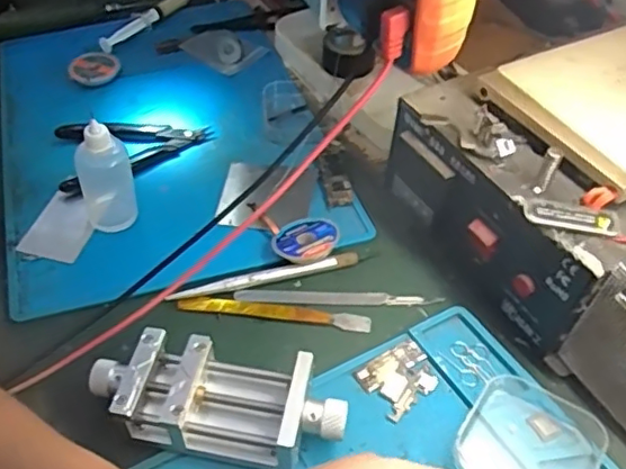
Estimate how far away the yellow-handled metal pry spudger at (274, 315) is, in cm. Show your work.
Edges: (177, 301), (371, 325)
True size ≈ 12.5 cm
Size in the image = √((371 - 177)² + (325 - 301)²) = 195 px
Focal length ≈ 640 px
Depth = focal length × true size / size in the image = 640 × 12.5 / 195 = 41.0 cm
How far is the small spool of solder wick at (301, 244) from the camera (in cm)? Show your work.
Edges: (273, 251), (338, 229)
True size ≈ 4.6 cm
Size in the image = √((338 - 273)² + (251 - 229)²) = 69 px
Depth = focal length × true size / size in the image = 640 × 4.6 / 69 = 42.7 cm
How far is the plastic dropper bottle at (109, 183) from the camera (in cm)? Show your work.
Edges: (92, 119), (117, 232)
True size ≈ 8.0 cm
Size in the image = √((117 - 92)² + (232 - 119)²) = 116 px
Depth = focal length × true size / size in the image = 640 × 8.0 / 116 = 44.1 cm
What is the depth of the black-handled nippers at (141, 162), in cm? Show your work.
Edges: (58, 138), (209, 128)
True size ≈ 12.2 cm
Size in the image = √((209 - 58)² + (138 - 128)²) = 151 px
Depth = focal length × true size / size in the image = 640 × 12.2 / 151 = 51.7 cm
